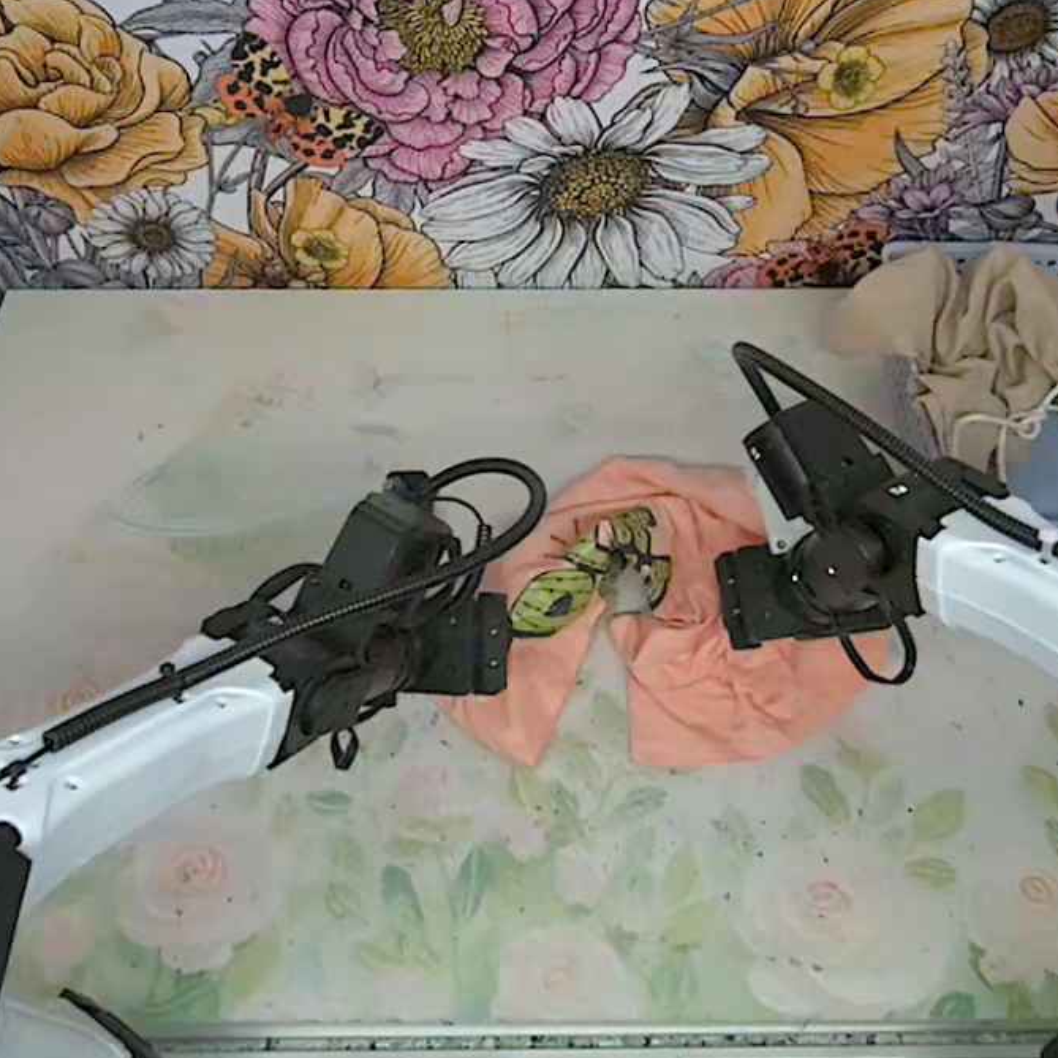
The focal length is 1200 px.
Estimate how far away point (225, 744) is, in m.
0.580
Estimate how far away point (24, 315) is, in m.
1.232
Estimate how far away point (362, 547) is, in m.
0.690
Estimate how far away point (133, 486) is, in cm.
108.5
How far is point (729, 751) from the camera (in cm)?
92.3
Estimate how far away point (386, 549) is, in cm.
68.5
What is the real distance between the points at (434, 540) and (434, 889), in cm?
31.3
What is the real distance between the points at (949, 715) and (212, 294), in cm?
82.3
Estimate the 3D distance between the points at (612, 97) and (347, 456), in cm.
40.8
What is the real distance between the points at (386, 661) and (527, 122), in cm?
57.8
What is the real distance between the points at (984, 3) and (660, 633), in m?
0.601
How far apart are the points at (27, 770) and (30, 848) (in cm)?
3.9
